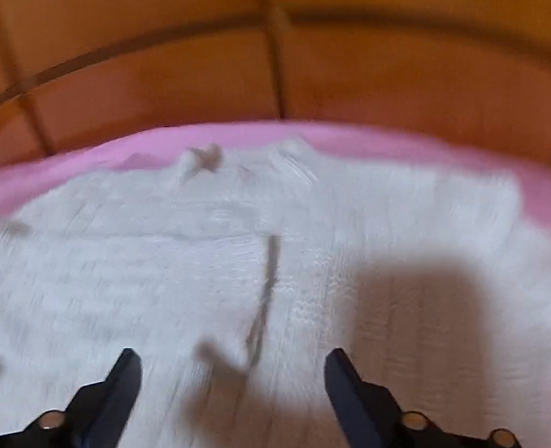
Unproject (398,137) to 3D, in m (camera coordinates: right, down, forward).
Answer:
(0.148, -0.105, 0.373)

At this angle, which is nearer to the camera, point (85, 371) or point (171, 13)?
point (85, 371)

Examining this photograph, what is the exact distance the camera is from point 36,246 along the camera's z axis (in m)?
0.221

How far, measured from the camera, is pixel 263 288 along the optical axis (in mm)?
176

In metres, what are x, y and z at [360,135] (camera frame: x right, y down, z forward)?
(0.100, -0.104, 0.374)

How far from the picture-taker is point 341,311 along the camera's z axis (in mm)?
168

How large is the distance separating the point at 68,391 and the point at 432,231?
239mm

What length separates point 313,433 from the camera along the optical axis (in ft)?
0.415

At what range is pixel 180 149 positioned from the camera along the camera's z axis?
0.364 metres

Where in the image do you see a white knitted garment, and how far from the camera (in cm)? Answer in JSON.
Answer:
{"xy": [178, 261], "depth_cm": 19.0}

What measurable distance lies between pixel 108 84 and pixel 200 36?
0.479ft

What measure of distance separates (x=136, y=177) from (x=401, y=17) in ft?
1.054

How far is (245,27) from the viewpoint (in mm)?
330

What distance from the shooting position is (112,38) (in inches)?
13.55

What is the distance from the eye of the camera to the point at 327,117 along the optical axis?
388 millimetres

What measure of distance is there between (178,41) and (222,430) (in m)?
0.391

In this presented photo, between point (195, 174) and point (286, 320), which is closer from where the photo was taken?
point (286, 320)
